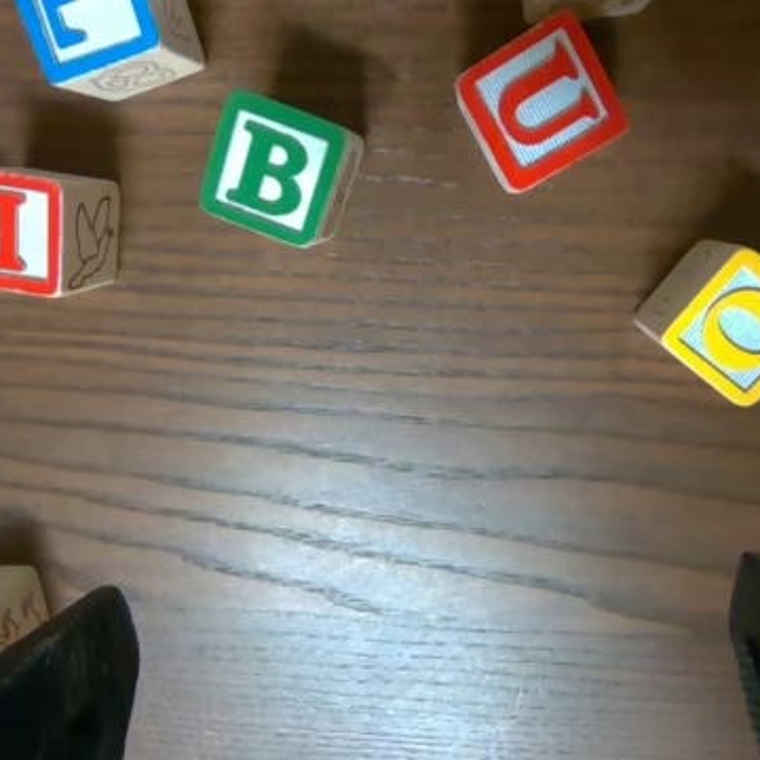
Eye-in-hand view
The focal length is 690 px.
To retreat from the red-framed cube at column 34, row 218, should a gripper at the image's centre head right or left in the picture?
right
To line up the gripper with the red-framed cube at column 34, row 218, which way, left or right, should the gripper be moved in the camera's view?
left
